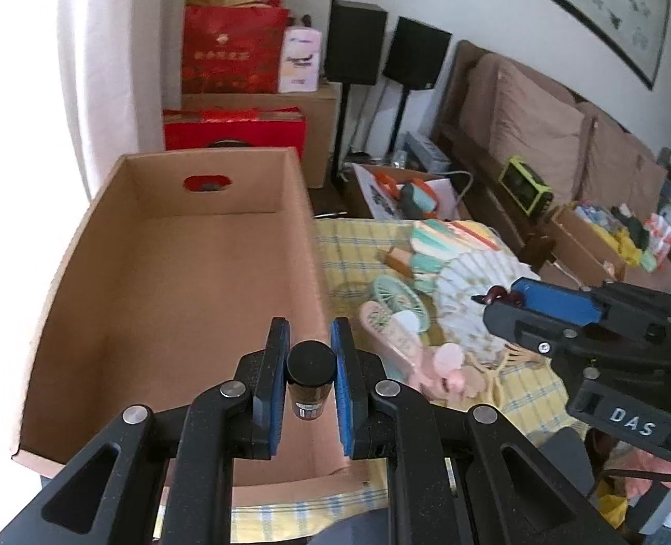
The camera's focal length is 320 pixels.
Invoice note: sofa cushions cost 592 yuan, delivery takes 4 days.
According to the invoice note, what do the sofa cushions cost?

592 yuan

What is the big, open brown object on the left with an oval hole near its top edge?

It is an open cardboard box with a cut-out handle hole.

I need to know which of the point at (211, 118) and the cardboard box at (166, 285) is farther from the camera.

the point at (211, 118)

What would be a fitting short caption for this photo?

Gripper working in a cluttered living room

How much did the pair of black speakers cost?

Can't tell from the photo

